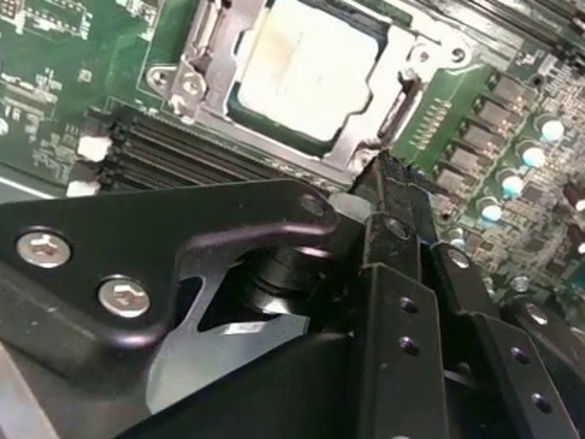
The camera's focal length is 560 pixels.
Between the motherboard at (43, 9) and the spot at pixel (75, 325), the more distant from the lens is the motherboard at (43, 9).
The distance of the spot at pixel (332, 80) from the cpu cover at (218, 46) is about 41 millimetres.
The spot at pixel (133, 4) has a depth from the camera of 200 millimetres.
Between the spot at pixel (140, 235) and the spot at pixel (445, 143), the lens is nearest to the spot at pixel (140, 235).
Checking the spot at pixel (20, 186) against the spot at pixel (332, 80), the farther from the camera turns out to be the spot at pixel (20, 186).
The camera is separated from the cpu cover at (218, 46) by 198 millimetres.
